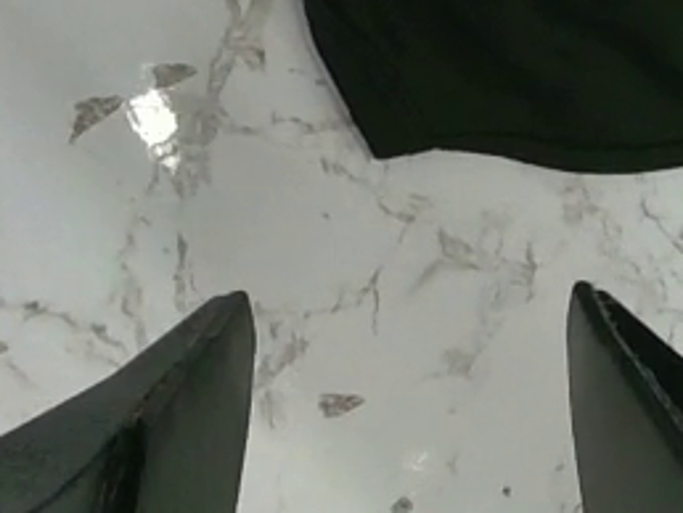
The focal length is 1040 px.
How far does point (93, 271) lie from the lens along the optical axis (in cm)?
24.7

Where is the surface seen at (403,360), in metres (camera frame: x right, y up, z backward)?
(0.016, -0.026, -0.260)

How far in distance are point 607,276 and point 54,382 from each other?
0.449 feet

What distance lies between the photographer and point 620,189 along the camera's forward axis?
0.819ft

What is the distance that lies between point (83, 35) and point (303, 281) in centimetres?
7.6

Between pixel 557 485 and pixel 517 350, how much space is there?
0.041 metres

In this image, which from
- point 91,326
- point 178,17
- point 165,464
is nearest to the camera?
point 165,464

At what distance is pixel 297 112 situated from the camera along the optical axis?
9.41 inches

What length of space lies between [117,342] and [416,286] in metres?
0.073

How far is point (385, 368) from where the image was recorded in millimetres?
260

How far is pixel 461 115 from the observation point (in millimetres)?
231

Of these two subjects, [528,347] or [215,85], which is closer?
[215,85]

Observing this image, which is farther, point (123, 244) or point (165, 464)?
point (123, 244)

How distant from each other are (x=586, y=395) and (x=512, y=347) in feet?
0.415

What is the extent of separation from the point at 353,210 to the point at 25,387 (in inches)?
3.51

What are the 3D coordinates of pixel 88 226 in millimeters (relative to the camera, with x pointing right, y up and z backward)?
(-58, 7, -244)

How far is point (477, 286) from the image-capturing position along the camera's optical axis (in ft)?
0.836

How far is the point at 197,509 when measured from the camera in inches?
4.50

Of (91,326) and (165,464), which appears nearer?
(165,464)

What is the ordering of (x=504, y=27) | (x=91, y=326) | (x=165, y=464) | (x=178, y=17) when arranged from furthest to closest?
1. (x=91, y=326)
2. (x=178, y=17)
3. (x=504, y=27)
4. (x=165, y=464)

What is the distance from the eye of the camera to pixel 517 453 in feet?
0.886

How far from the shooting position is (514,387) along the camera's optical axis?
0.264 meters

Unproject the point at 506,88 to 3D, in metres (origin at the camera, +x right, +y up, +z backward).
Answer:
(0.036, 0.037, -0.224)
